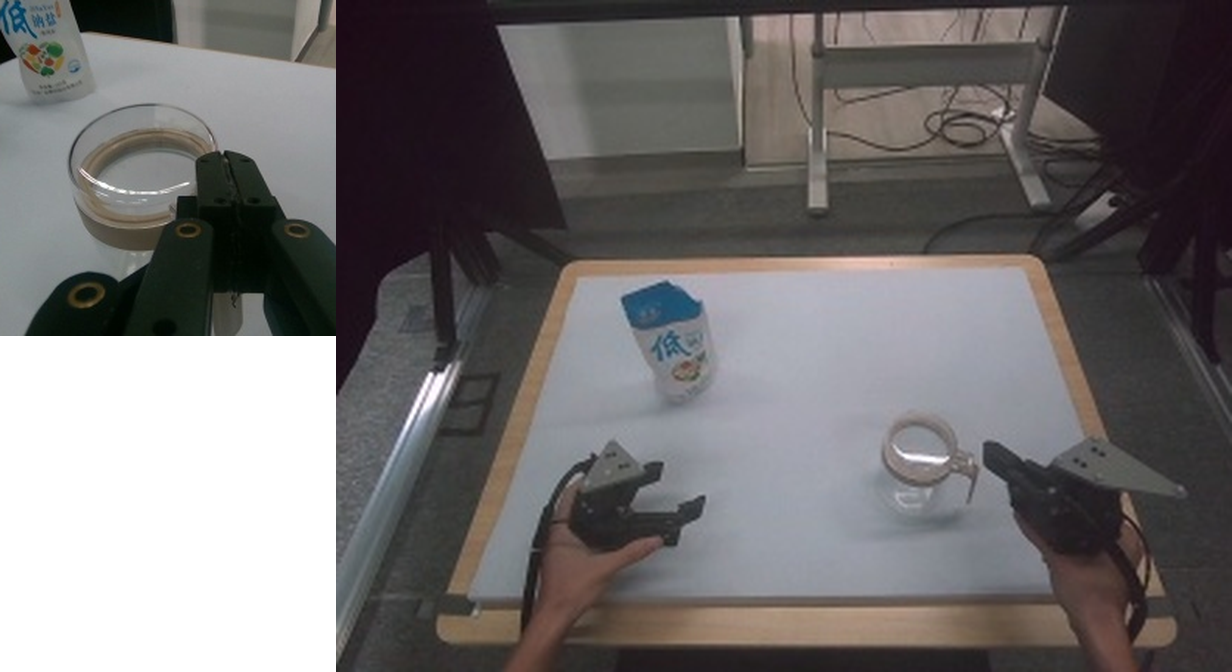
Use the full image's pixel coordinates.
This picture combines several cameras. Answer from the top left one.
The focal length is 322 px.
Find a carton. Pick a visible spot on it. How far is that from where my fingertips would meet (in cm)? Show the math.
Where the fingertips would meet: pixel (220, 177), depth ~ 11.2 cm
Carton: pixel (41, 43), depth ~ 38.0 cm
Forward = object depth - fingertip depth = 38.0 - 11.2 = 26.8 cm
Right of the fingertips ~ -19.2 cm
Down from the fingertips ~ -14.4 cm
Total distance = sqrt(forward**2 + right**2 + down**2) = sqrt(26.8**2 + (-19.2)**2 + (-14.4)**2) = 36.0 cm
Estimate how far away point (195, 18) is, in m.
1.843
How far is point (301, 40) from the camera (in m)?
1.904
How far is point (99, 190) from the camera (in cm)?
16.1
